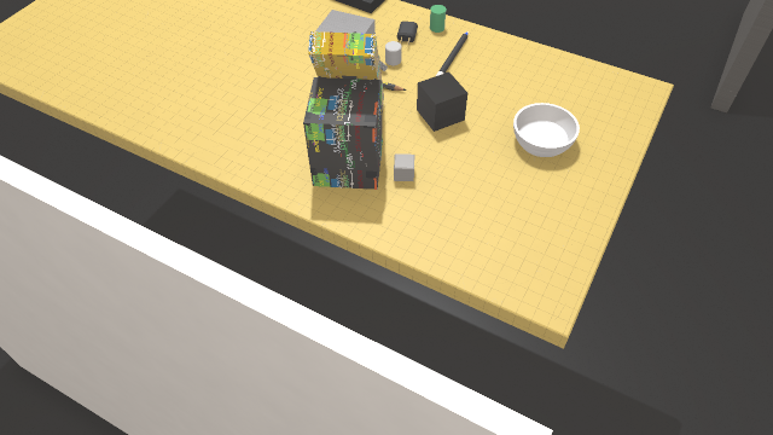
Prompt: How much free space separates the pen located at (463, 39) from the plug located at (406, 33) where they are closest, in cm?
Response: Roughly 6.8 cm.

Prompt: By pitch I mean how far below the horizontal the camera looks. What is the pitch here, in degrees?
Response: Roughly 52 degrees.

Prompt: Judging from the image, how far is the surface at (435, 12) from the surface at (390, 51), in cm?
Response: Roughly 12.0 cm.

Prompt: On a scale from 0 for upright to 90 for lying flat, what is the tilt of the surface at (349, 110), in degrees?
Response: Roughly 90 degrees.

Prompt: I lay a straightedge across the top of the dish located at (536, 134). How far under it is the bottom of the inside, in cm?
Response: Roughly 2.4 cm.

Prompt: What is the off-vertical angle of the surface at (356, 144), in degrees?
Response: Roughly 0 degrees.

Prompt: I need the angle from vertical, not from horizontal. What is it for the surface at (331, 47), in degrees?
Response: Roughly 60 degrees.

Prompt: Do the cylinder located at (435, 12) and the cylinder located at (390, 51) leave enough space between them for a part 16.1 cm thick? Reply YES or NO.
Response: NO.

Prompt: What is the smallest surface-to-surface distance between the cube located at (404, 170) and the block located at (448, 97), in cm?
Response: Roughly 7.9 cm.

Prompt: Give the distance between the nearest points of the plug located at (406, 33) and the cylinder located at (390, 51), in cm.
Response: Roughly 2.1 cm.

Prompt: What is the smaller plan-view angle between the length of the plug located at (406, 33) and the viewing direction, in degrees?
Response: Roughly 11 degrees.

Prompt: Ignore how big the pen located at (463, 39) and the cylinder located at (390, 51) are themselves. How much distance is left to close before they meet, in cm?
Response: Roughly 6.8 cm.

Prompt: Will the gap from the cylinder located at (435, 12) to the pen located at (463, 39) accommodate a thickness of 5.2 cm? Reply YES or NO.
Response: NO.

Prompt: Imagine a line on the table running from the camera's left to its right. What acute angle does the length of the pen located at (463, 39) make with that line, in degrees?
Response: Roughly 65 degrees.

